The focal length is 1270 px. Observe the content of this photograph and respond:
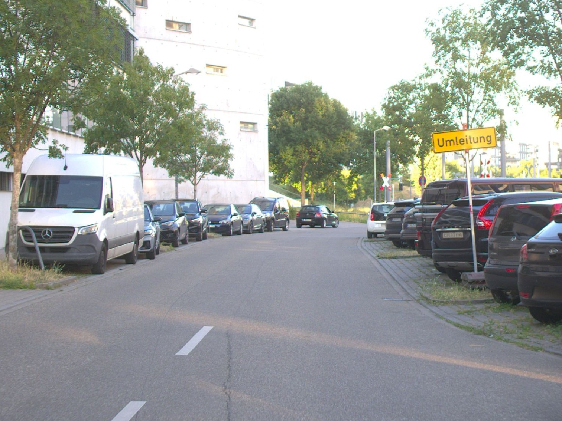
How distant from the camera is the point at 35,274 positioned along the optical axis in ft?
74.6

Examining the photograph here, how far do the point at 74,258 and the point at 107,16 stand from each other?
197 inches

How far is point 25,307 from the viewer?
18609mm

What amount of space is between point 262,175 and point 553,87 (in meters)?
55.6

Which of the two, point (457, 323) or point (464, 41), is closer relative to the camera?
point (457, 323)

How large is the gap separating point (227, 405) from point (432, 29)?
91.1 ft

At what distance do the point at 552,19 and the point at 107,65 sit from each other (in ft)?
26.2

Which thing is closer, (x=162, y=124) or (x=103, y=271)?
(x=103, y=271)

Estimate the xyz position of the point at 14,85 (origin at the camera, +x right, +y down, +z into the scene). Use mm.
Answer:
(-4887, -2286, 23365)

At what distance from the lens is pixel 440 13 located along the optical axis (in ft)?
118

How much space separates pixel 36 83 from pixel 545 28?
8.66 metres

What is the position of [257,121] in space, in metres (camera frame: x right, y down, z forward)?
(-1.38, -5.35, 76.75)

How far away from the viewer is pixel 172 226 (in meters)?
36.0

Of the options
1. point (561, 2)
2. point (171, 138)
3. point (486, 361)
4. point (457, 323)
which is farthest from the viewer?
point (171, 138)

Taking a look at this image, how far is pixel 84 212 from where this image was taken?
26130mm

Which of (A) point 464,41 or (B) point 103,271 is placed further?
(A) point 464,41

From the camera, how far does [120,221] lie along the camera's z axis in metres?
27.0

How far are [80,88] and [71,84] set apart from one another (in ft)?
0.59

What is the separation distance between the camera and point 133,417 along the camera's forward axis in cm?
899

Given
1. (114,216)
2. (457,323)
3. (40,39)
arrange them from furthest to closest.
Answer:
1. (114,216)
2. (40,39)
3. (457,323)

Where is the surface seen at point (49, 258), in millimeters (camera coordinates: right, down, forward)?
(-4641, 952, 25526)

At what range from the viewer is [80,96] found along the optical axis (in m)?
21.8

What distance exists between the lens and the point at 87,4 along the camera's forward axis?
2245cm
